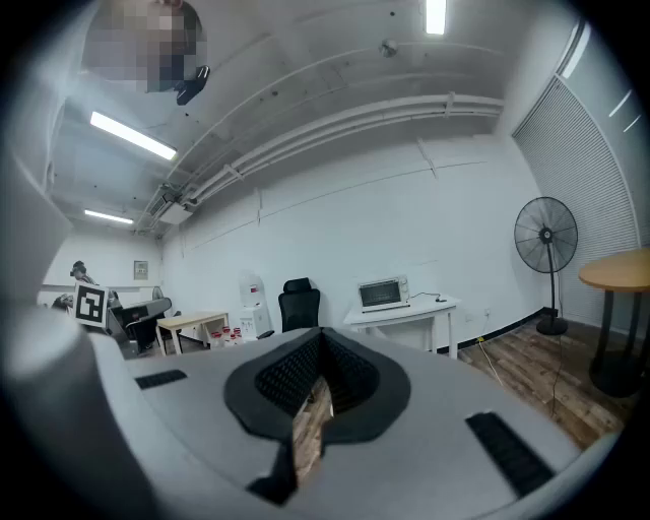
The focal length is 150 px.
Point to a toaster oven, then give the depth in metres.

(384, 295), 1.2 m

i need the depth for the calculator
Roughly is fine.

not in frame

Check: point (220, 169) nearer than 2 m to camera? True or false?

false

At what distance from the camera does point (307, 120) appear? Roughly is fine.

2.0 m

